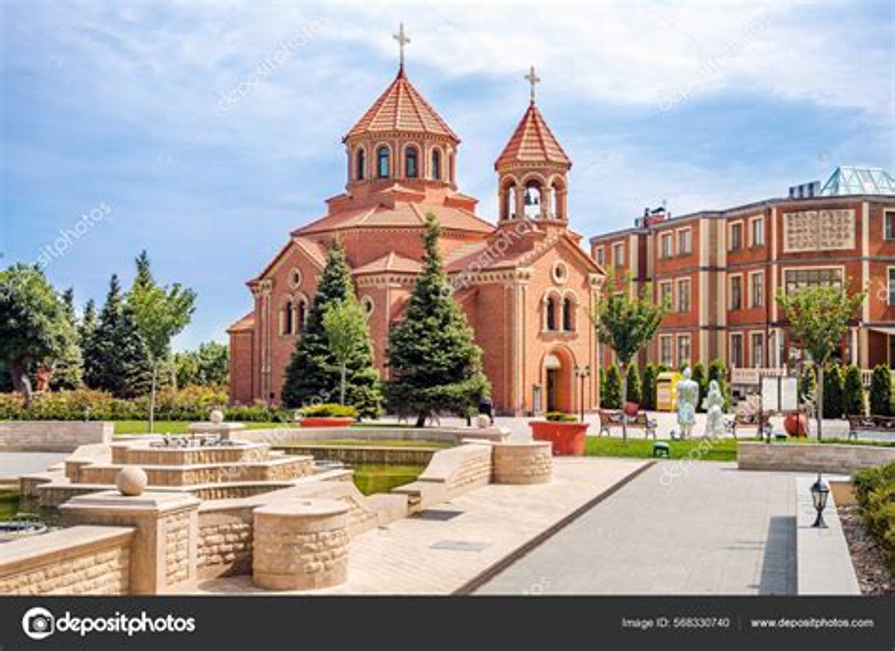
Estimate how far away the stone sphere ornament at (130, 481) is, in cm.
890.6
